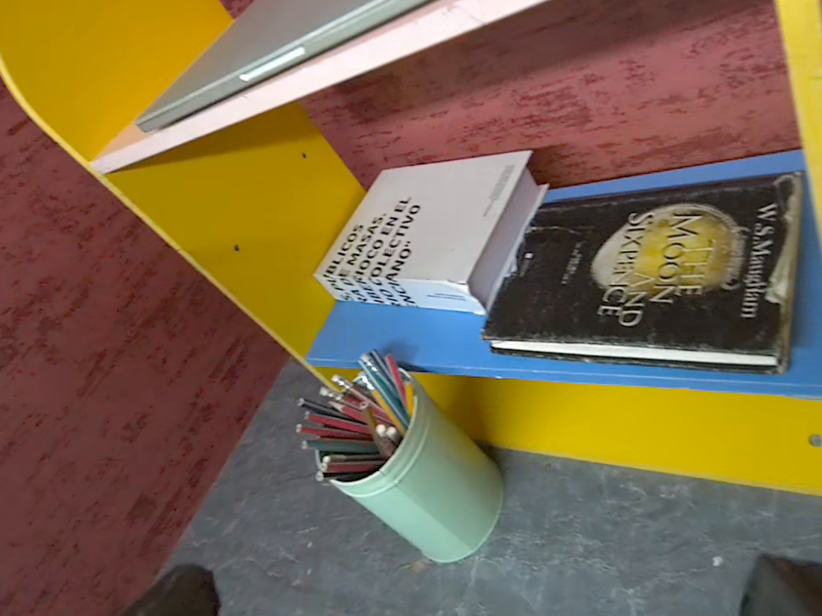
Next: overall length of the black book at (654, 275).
About 218 millimetres.
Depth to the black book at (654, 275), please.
Looks like 417 millimetres.
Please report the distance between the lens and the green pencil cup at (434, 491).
479 millimetres, roughly.
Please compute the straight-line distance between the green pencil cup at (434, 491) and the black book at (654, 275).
Best guess: 245 millimetres.
